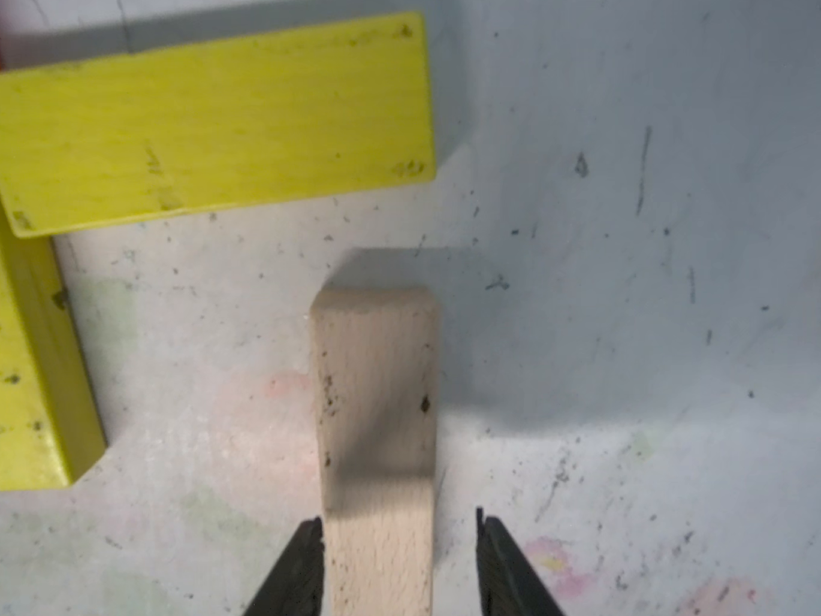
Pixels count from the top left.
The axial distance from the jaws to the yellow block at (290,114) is 27 mm.
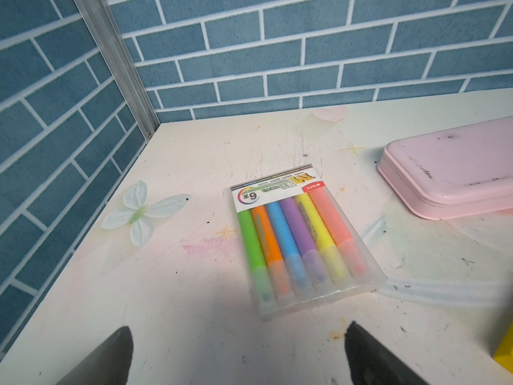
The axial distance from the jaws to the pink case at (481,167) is 122 mm.
